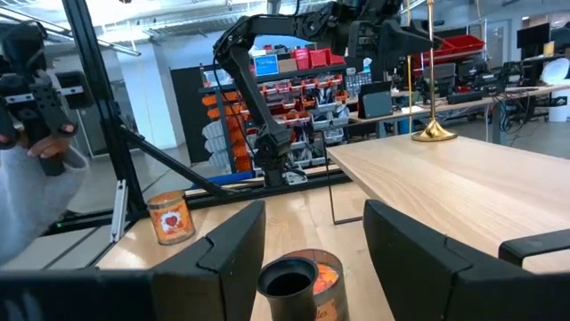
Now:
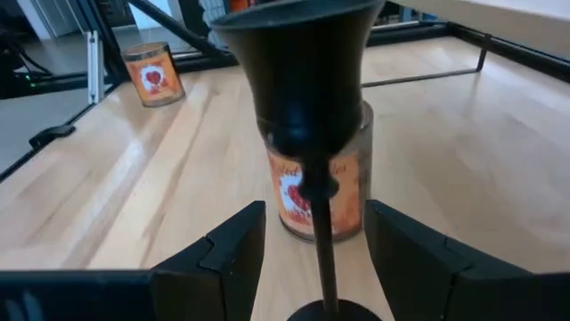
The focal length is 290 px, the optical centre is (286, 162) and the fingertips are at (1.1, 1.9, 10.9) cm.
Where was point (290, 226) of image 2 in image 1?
out of view
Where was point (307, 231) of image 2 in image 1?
out of view
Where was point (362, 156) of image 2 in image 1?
[338, 302]
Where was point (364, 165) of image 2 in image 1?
[340, 308]
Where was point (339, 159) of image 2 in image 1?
[321, 306]
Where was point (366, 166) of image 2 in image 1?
[342, 308]
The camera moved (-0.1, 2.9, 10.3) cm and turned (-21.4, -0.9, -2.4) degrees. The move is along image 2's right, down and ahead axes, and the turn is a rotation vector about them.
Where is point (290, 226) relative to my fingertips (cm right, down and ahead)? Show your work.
In image 1: out of view, so can't triangulate
Depth ~ 22.1 cm
Right of the camera = (x - centre x) * depth / focal length = (290 - 286) * 22.1 / 290 = 0.3 cm
Down from the camera = (y - centre y) * depth / focal length = (226 - 162) * 22.1 / 290 = 4.9 cm
From the fingertips = (right, down, depth) - fingertips = (0.3, 4.9, 22.1) - (1.1, 1.9, 10.9) = (-0.8, 3.0, 11.2) cm
If I closed now, would that point be between the fingertips? no
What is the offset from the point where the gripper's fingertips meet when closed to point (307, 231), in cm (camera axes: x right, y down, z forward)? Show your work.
In image 1: out of view, so can't triangulate
Depth ~ 21.4 cm
Right of the camera = (x - centre x) * depth / focal length = (307 - 286) * 21.4 / 290 = 1.5 cm
Down from the camera = (y - centre y) * depth / focal length = (231 - 162) * 21.4 / 290 = 5.1 cm
From the fingertips = (right, down, depth) - fingertips = (1.5, 5.1, 21.4) - (1.1, 1.9, 10.9) = (0.4, 3.2, 10.5) cm
If I closed now, would that point be between the fingertips? no
